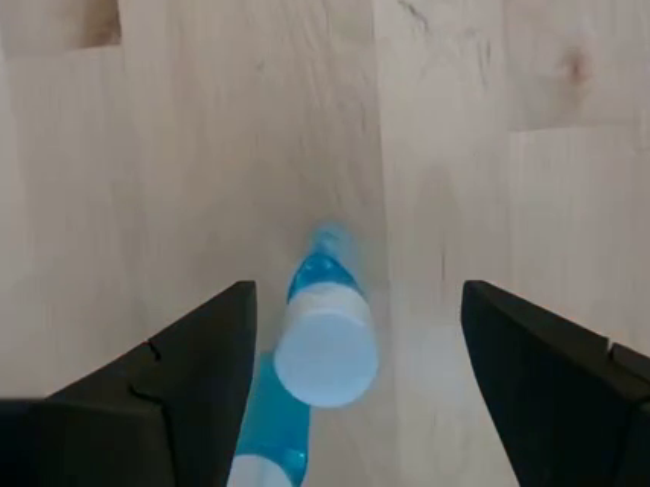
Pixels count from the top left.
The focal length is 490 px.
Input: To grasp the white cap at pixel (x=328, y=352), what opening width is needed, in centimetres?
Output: 2.3 cm
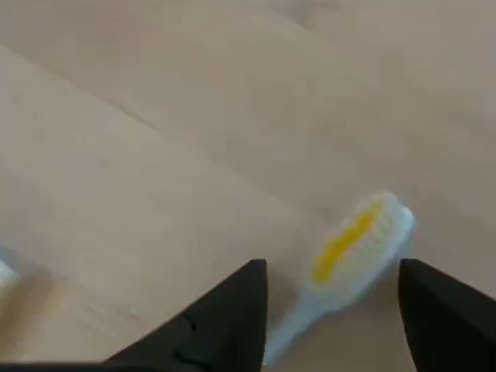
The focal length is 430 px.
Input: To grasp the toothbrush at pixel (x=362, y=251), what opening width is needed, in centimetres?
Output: 1.4 cm
